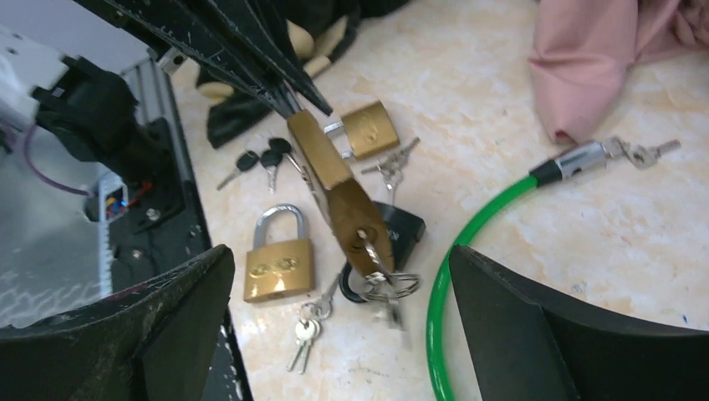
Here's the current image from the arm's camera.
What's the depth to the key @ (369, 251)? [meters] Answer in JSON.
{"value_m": 0.126}

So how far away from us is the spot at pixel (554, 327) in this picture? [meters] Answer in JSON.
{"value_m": 0.076}

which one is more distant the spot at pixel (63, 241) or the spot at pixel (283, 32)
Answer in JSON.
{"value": "spot at pixel (63, 241)"}

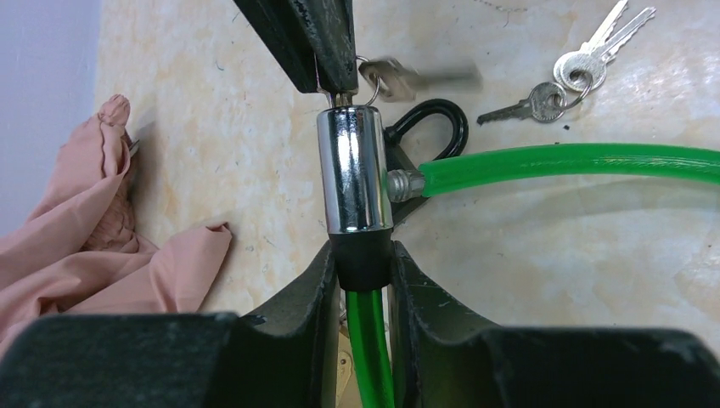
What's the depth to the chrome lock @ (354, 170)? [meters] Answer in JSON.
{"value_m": 0.112}

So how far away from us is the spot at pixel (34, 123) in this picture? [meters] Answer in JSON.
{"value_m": 0.525}

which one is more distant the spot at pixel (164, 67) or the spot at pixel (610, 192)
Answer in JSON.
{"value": "spot at pixel (164, 67)"}

